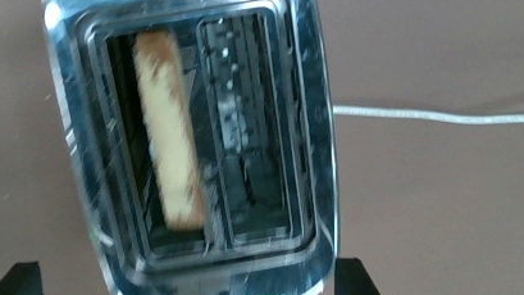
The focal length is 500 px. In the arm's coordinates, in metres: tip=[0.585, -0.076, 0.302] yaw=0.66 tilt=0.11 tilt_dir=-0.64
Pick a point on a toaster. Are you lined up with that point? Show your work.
Toaster: pixel (192, 117)
Going straight down, the gripper lands at: (194, 145)
Offset right in the image ≈ -0.001 m
Offset up in the image ≈ 0.016 m
Image right, in the arm's axes = (cos(yaw), sin(yaw)) = (cos(0.66), sin(0.66)) = (0.790, 0.613)
Image up, in the arm's axes = (-sin(yaw), cos(yaw)) = (-0.613, 0.790)
Move = offset right × image right + offset up × image up = -0.001 × (0.790, 0.613) + 0.016 × (-0.613, 0.790) = (-0.011, 0.012) m
New position = tip + move = (0.585, -0.076) + (-0.011, 0.012) = (0.574, -0.064) m
Length of the move = √((-0.011)² + 0.012²) = 0.016 m
Lined up (within 0.02 m)? 0.016 < 0.02, so yes
